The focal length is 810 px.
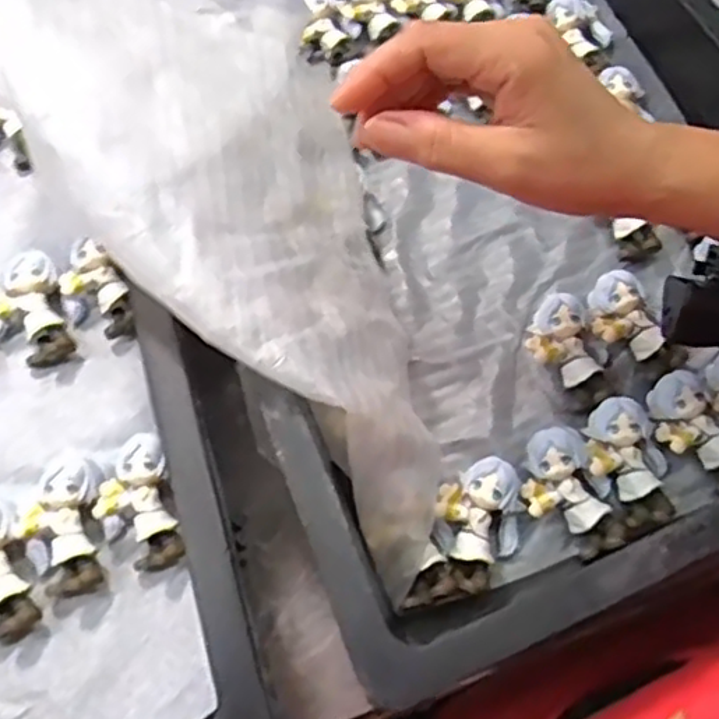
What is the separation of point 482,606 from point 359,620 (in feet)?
0.343

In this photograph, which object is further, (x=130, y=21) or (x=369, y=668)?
(x=130, y=21)

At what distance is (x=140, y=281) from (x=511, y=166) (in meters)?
0.161

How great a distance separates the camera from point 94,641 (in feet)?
1.323

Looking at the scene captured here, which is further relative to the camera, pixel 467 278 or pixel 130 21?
pixel 467 278

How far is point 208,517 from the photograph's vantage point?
0.339 metres

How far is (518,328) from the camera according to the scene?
1.464 ft

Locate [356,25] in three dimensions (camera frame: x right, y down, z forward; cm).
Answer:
(-0.2, -22.1, 52.0)

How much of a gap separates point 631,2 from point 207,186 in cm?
28.4

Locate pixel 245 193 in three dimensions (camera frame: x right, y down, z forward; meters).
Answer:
(-0.054, -0.080, 0.390)

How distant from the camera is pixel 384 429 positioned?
1.216 feet

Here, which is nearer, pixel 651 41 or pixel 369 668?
pixel 369 668

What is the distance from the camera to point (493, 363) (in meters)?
0.439

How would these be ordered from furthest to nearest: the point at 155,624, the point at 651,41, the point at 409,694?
1. the point at 651,41
2. the point at 155,624
3. the point at 409,694

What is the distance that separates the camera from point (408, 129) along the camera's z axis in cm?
30.7

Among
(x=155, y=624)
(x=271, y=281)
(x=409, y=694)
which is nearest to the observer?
(x=409, y=694)

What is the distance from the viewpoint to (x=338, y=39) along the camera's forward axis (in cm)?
51.4

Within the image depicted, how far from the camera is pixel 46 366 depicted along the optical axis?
1.492 ft

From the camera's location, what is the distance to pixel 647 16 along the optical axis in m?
0.451

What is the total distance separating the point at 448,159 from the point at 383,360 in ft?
0.371

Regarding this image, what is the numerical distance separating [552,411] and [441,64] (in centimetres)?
20.5

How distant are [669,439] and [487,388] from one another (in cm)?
9.6

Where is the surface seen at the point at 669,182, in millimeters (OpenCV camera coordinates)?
(124, -71, 307)
